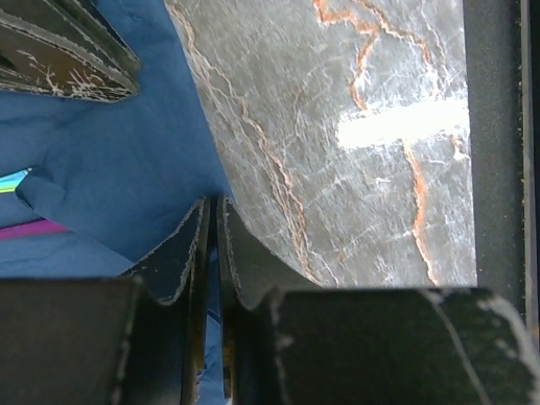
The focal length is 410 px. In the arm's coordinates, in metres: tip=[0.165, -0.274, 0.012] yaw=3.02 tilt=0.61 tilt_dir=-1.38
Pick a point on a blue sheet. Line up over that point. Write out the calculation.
Blue sheet: at (122, 167)
Where the gripper would land: (213, 206)
Offset right in the image ≈ -0.034 m
Offset up in the image ≈ 0.014 m
Image right, in the arm's axes = (cos(yaw), sin(yaw)) = (cos(3.02), sin(3.02)) = (-0.993, 0.121)
Image up, in the arm's axes = (-sin(yaw), cos(yaw)) = (-0.121, -0.993)
Move = offset right × image right + offset up × image up = -0.034 × (-0.993, 0.121) + 0.014 × (-0.121, -0.993) = (0.032, -0.018) m
New position = tip + move = (0.165, -0.274) + (0.032, -0.018) = (0.197, -0.292) m
Distance to move = √(0.032² + (-0.018)²) = 0.037 m
Lined up before the move (within 0.02 m)? 0.037 ≥ 0.02, so no
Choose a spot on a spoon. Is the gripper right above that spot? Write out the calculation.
Spoon: at (43, 227)
Where the gripper would land: (213, 206)
Offset right in the image ≈ -0.072 m
Offset up in the image ≈ -0.015 m
Image right, in the arm's axes = (cos(yaw), sin(yaw)) = (cos(3.02), sin(3.02)) = (-0.993, 0.121)
Image up, in the arm's axes = (-sin(yaw), cos(yaw)) = (-0.121, -0.993)
Move = offset right × image right + offset up × image up = -0.072 × (-0.993, 0.121) + (-0.015) × (-0.121, -0.993) = (0.073, 0.006) m
New position = tip + move = (0.165, -0.274) + (0.073, 0.006) = (0.238, -0.268) m
Distance to move = √(0.073² + 0.006²) = 0.073 m
Lined up (within 0.02 m)? 0.073 ≥ 0.02, so no
